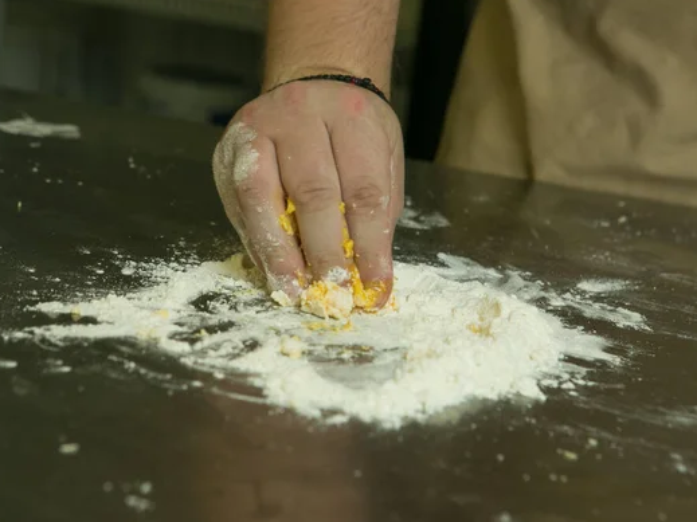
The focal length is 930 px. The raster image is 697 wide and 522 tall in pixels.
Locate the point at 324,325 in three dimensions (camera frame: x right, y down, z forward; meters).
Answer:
(-0.02, 0.04, 0.62)

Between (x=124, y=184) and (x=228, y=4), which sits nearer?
(x=124, y=184)

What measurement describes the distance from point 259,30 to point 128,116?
1.18 metres

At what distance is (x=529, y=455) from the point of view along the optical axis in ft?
1.56

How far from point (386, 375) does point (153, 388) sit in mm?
136

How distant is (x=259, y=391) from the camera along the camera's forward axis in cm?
50

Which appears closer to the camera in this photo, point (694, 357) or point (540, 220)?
point (694, 357)

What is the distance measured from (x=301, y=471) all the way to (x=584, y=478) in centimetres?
14

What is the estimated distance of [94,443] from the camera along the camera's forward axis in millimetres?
419

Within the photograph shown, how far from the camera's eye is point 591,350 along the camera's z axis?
64 centimetres

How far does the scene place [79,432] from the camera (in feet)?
1.40

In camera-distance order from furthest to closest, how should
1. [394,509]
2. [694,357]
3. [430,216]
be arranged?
[430,216], [694,357], [394,509]

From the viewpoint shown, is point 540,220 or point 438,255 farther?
point 540,220

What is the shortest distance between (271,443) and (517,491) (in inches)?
4.6

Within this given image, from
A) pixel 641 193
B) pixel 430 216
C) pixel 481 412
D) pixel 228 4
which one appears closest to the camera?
pixel 481 412

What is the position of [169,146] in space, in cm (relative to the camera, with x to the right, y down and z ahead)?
(-24, -15, 124)

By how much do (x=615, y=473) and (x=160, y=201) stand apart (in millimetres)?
585

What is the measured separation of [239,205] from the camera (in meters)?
0.67

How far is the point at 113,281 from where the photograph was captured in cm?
66

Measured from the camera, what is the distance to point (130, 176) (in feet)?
3.36

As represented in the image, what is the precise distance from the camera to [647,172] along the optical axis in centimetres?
122

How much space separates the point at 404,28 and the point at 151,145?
1180 mm

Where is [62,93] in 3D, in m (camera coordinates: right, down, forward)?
(-0.88, -0.52, 2.85)
